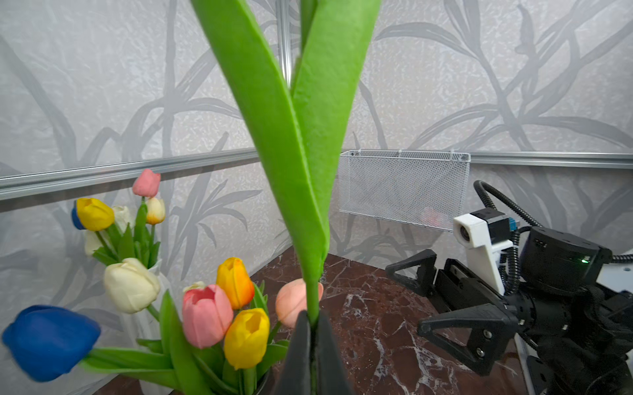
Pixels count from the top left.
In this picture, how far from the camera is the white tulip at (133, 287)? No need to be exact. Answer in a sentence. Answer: It's roughly 19 cm from the lens.
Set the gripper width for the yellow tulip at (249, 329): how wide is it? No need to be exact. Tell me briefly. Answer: Just about 3 cm.
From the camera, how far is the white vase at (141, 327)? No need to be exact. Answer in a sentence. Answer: It's roughly 37 cm from the lens.
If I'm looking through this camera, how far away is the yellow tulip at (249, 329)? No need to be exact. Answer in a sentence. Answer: It's 16 cm away.
